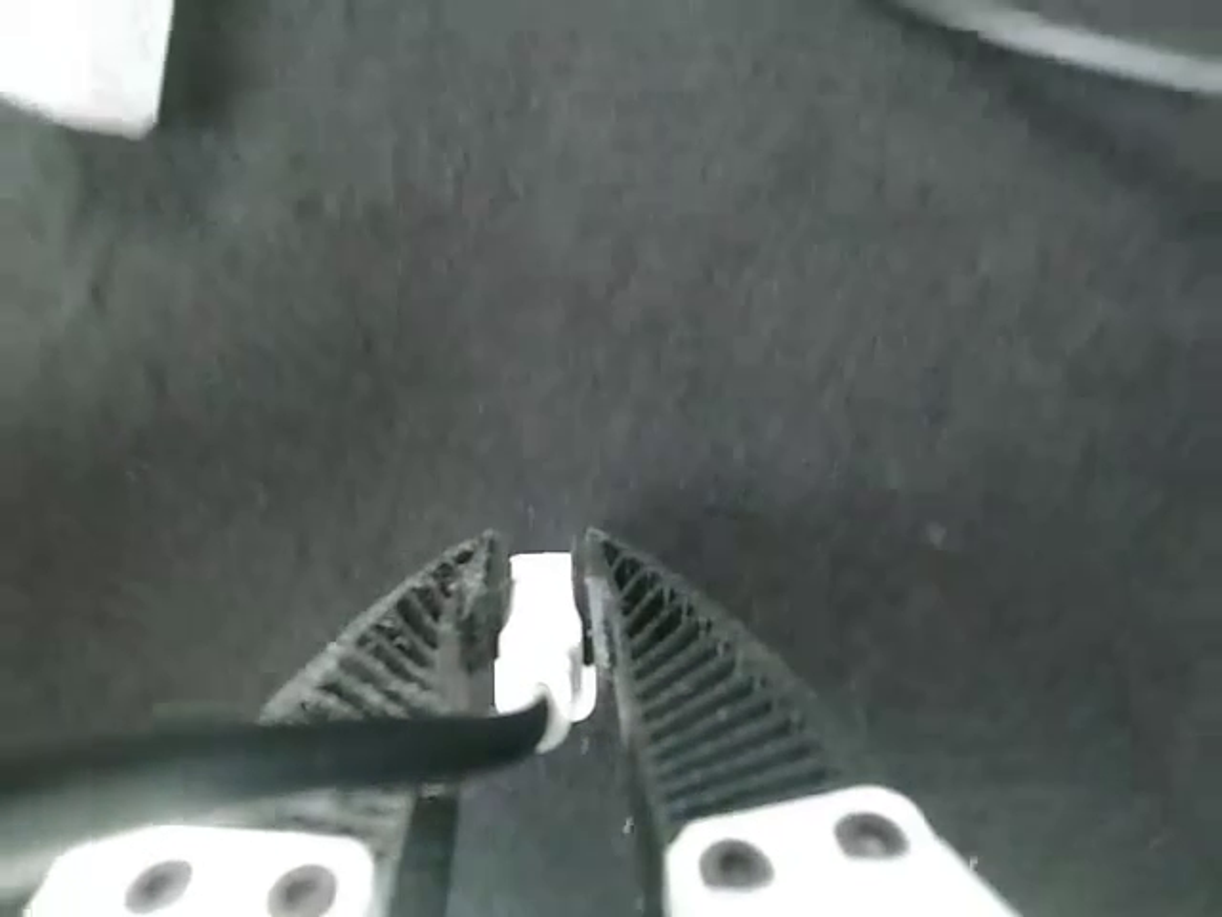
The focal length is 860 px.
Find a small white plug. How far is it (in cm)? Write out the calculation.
Pixel: (543, 640)
Endpoints: (497, 652), (583, 652)
Size in the image = 583 - 497 = 86 px
Physical size ≈ 1.2 cm
Distance = focal length * physical size / size in the image = 860 * 1.2 / 86 = 12.0 cm
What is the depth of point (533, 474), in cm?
15.5
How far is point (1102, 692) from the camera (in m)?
0.154
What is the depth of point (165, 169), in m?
0.152
